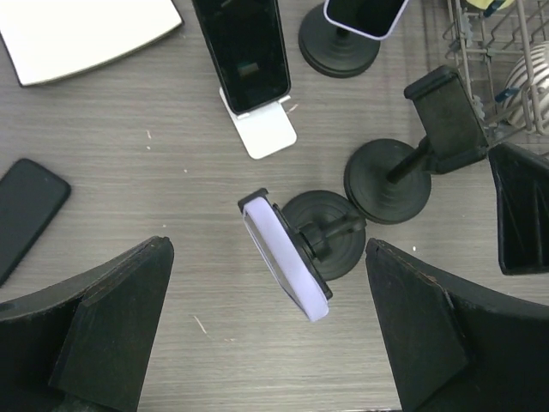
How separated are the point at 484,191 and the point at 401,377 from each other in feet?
1.364

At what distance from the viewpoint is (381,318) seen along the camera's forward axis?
13.1 centimetres

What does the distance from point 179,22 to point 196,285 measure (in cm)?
33.0

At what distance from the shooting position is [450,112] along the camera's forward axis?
0.805 ft

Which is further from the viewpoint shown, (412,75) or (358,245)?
(412,75)

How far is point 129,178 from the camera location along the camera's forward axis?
1.361 ft

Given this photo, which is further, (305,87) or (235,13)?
(305,87)

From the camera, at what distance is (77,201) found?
0.406m

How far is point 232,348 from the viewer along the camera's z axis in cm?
39.2

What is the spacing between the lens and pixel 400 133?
45.0 centimetres

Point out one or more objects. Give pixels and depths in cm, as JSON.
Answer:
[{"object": "pale lilac case", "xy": [285, 269], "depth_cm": 17.5}, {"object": "black phone stand", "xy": [330, 234], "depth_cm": 24.4}]

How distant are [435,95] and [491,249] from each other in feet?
0.919

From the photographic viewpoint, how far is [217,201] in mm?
418

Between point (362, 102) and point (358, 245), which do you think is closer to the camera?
point (358, 245)

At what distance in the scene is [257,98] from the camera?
375 millimetres

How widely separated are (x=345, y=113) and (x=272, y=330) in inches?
11.46

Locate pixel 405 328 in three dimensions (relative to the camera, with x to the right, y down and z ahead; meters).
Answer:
(0.042, 0.039, 0.108)

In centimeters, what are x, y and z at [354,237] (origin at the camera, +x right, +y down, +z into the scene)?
(9.7, 3.6, 41.0)
